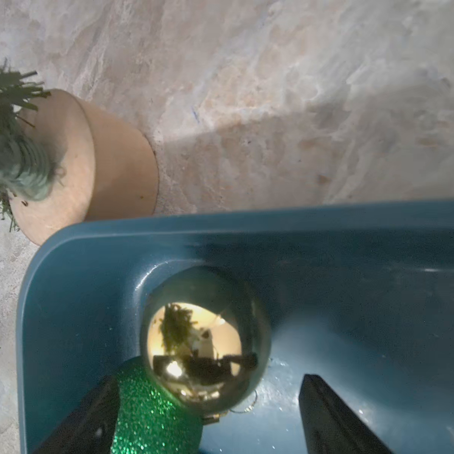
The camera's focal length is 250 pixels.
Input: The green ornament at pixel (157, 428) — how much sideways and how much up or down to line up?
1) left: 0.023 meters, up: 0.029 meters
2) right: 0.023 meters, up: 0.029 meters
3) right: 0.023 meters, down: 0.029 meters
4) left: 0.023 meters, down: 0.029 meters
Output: 4) left: 0.023 meters, down: 0.029 meters
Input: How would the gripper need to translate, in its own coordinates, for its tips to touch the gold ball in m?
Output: left: 0.002 meters, up: 0.019 meters, forward: 0.008 meters
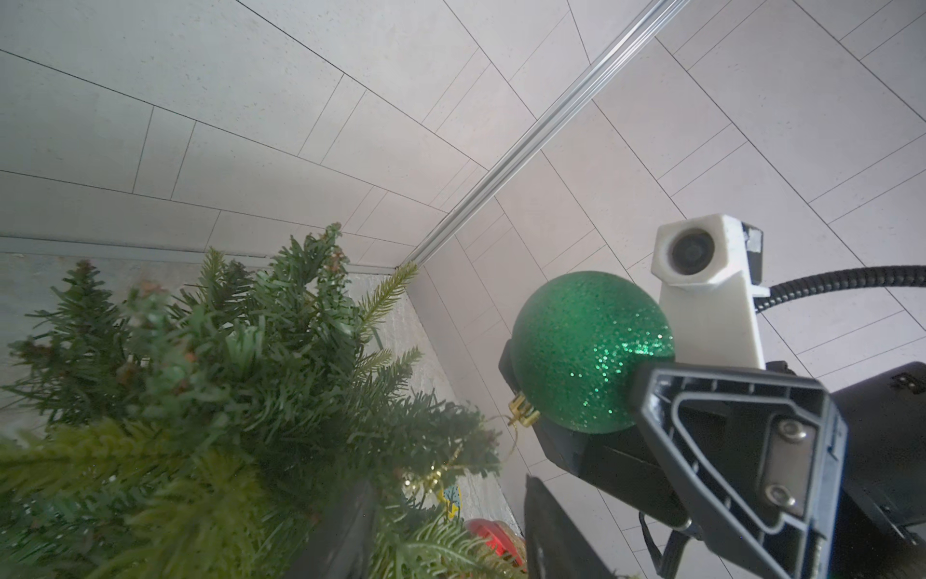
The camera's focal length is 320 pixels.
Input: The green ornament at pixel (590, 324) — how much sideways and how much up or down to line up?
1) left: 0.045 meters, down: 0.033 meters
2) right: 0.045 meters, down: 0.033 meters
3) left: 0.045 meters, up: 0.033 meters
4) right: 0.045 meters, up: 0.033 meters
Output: 4) right: 0.045 meters, up: 0.033 meters
